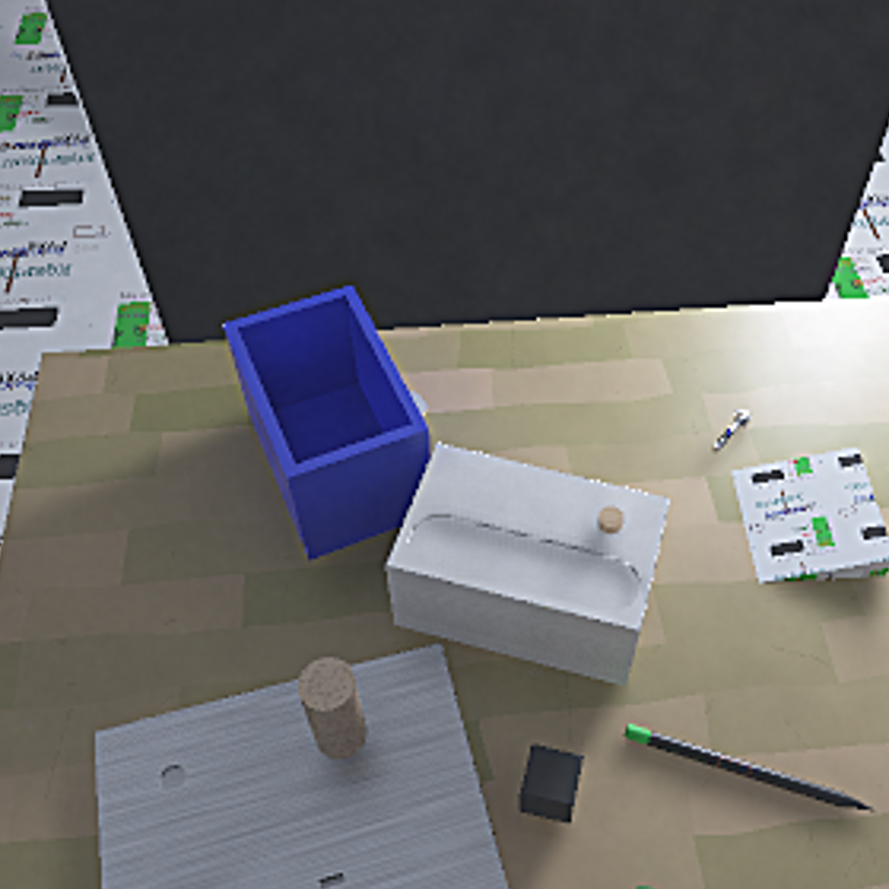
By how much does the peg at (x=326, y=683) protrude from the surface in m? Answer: 0.06
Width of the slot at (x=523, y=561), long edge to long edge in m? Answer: 0.03
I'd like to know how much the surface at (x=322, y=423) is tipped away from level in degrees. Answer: 0
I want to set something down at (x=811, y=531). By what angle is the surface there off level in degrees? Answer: 15
